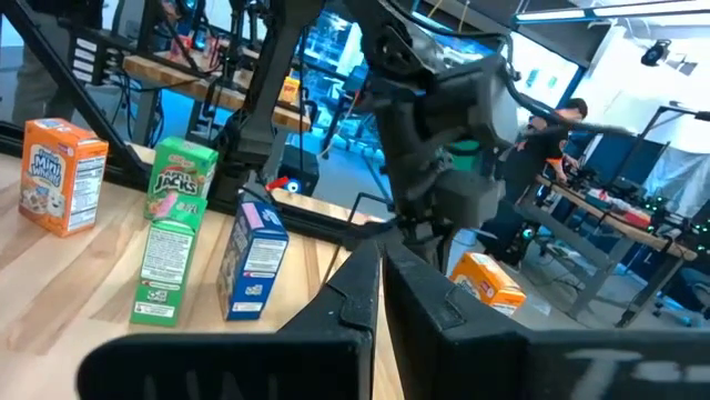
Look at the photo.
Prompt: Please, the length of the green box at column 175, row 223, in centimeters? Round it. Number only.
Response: 14

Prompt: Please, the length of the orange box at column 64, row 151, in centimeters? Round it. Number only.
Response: 13

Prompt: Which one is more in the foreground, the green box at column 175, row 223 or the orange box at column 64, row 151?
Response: green box

